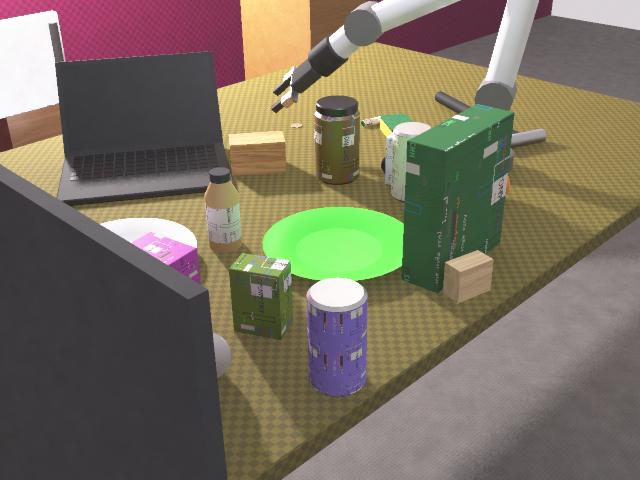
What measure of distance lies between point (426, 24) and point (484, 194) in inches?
156.25

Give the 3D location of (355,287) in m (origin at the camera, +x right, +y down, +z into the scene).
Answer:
(0.039, 0.052, 0.845)

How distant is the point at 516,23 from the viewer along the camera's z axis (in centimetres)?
126.7

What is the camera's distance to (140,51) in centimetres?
344.5

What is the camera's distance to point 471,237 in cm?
108.6

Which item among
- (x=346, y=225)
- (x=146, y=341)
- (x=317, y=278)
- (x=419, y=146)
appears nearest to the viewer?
(x=146, y=341)

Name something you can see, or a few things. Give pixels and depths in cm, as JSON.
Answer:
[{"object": "can", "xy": [337, 336], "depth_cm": 82.6}, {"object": "plate", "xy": [337, 243], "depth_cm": 117.4}]

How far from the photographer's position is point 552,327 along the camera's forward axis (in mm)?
2314

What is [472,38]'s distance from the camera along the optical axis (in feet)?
17.088

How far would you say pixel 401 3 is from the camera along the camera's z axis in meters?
1.313

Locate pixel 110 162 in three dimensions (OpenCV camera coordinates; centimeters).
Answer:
(-38.9, -14.4, 143.9)

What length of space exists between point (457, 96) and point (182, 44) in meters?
2.124

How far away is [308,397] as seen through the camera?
87.2 cm

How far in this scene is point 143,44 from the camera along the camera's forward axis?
11.300ft

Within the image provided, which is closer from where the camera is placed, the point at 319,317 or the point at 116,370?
the point at 116,370

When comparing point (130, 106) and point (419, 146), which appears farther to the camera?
point (130, 106)

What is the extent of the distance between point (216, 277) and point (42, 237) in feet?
1.147

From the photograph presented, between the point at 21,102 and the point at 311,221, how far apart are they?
1.469 meters
